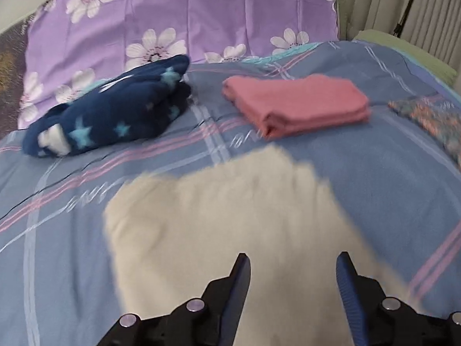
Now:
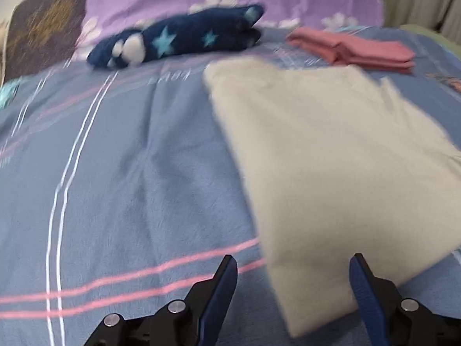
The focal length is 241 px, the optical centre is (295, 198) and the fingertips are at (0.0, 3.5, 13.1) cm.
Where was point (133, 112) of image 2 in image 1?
[62, 251]
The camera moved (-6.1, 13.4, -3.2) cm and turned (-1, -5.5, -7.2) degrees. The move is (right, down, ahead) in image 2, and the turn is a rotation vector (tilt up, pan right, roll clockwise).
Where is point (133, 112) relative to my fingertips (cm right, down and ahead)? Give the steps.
Same point in image 1: (62, 251)
Lens distortion: too large to triangulate
Estimated depth ≈ 21.4 cm
Right of the camera ≈ -18.4 cm
Down from the camera ≈ -9.8 cm
From the fingertips = (right, down, depth) - fingertips = (-18.4, -9.8, 21.4) - (0.0, 3.5, 13.1) = (-18.4, -13.3, 8.3) cm
Between the fingers? no
